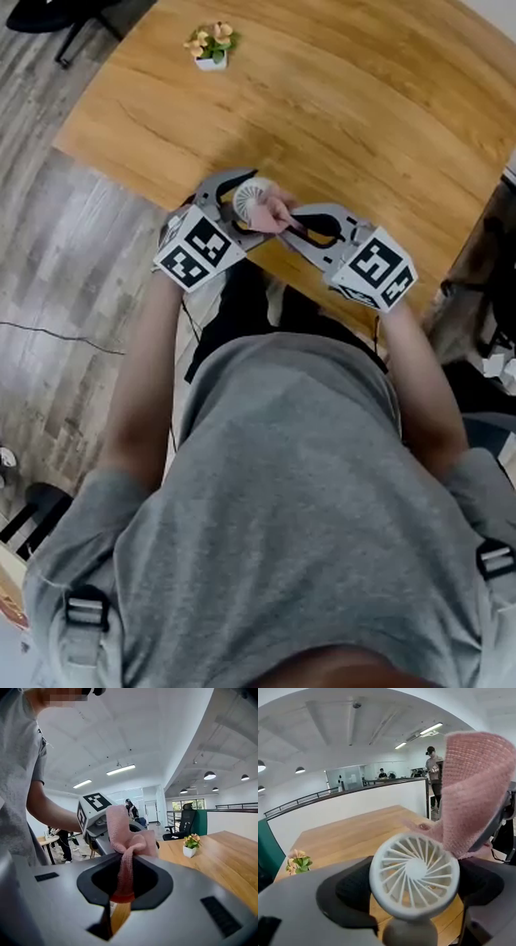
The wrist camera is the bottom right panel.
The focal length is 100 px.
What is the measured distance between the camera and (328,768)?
4.920 metres

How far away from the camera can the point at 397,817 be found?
78.0cm

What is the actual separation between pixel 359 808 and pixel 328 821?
32.9cm

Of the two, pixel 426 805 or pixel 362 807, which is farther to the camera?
pixel 426 805

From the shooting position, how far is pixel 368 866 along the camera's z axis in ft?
0.295

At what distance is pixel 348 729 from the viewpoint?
3.237m

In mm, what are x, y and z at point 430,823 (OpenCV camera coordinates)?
(286, 44, 591)

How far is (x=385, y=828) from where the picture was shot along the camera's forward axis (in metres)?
0.650

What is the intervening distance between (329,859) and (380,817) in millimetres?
500

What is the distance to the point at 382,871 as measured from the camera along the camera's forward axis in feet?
0.278

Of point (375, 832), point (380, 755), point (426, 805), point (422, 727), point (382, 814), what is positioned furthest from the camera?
point (380, 755)

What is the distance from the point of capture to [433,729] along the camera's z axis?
8.394ft

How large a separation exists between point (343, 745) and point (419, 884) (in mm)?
6667

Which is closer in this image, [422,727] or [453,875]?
[453,875]

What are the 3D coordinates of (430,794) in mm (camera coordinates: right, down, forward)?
(688, -353, 1397)

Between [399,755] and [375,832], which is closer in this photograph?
[375,832]

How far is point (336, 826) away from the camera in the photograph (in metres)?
0.834

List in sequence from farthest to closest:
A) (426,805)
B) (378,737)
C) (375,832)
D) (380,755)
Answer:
(380,755), (378,737), (426,805), (375,832)

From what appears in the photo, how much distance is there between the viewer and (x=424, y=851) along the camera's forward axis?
0.088m

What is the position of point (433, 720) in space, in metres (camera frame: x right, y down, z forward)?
(1.567, -3.777, 2.369)

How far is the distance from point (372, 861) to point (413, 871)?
0.130 ft

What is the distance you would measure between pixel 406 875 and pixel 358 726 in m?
5.015

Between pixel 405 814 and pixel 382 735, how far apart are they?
532.0cm
